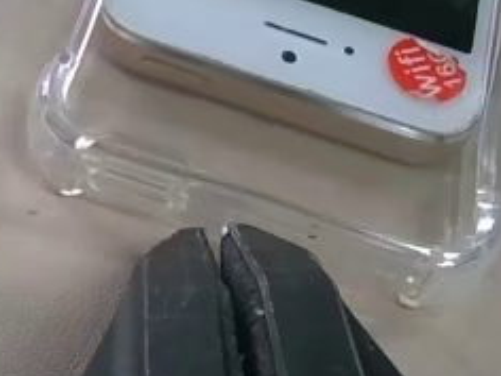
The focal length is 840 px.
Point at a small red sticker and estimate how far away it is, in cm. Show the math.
Location: (427, 73)
Endpoints: (390, 55), (462, 91)
Size in pixels = sqrt((462 - 390)^2 + (91 - 55)^2) = 80 px
Actual size: about 1.1 cm
Depth = focal length * actual size / size in pixels = 840 * 1.1 / 80 = 11.6 cm
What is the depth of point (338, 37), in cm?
11.5
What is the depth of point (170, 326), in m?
0.081
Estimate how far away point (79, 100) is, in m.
0.115
